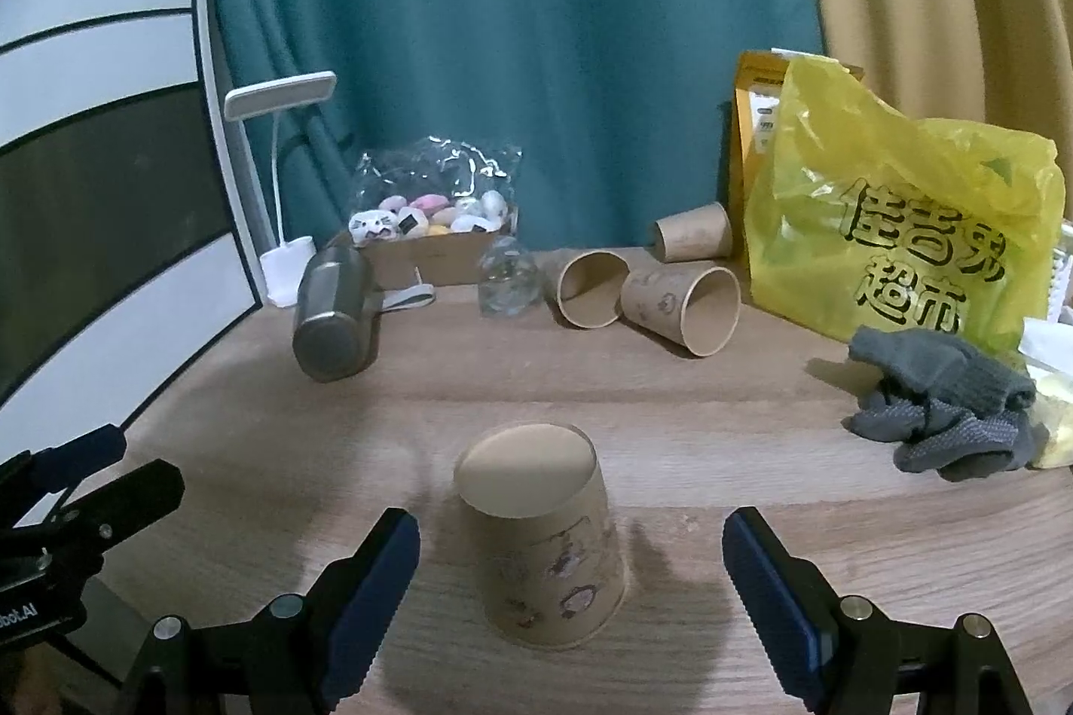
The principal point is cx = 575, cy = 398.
(1) pos of the white lamp relative to cam, x right, y down, z forward, in mm
Solution: (-408, -173, 567)
(2) Hey, could you tell me where the brown paper cup sits relative to the gripper camera? Give me x, y, z in mm, with the axes defined as x right, y down, z forward.
Solution: (-8, 50, 150)
(3) Roughly where is the steel tumbler relative to the camera, in mm? Use x right, y down, z forward for the axes and give x, y, z.
Solution: (-199, -56, 348)
